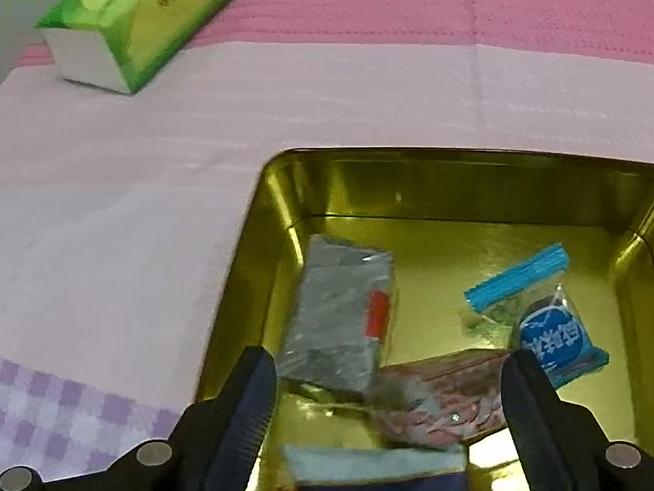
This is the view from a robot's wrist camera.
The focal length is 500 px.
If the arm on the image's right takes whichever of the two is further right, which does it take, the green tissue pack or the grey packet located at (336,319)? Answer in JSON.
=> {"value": "the grey packet"}
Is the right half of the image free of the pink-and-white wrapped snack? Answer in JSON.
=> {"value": "no"}
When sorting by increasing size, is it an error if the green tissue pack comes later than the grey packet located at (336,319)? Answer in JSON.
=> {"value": "no"}
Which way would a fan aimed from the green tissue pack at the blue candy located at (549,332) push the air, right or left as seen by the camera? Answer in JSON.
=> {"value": "right"}
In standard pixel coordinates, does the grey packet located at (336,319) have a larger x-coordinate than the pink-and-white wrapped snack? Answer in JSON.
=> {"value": "no"}
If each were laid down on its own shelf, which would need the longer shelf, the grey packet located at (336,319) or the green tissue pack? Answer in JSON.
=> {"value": "the green tissue pack"}
